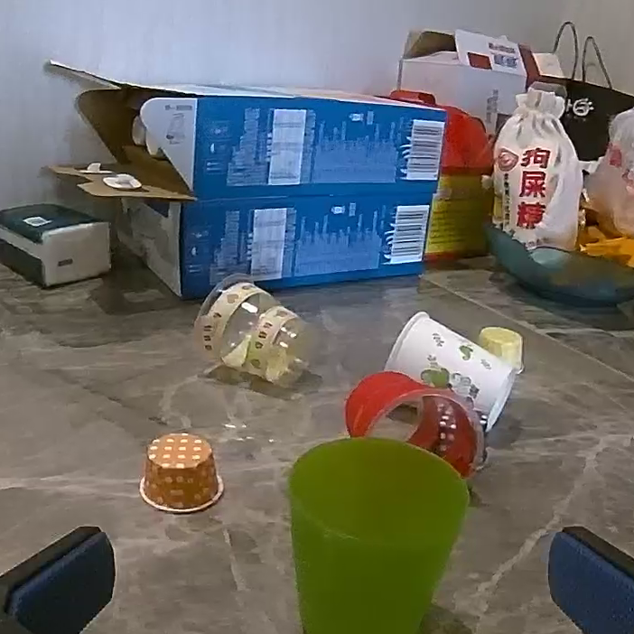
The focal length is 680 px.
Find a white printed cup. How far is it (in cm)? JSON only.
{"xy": [427, 351], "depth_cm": 47.2}
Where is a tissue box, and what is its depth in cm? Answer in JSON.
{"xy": [51, 245], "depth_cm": 66.7}
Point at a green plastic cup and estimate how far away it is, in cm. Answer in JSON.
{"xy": [377, 510], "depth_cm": 30.0}
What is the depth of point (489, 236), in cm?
77.6
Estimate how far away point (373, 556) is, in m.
0.25
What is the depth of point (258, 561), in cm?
34.6
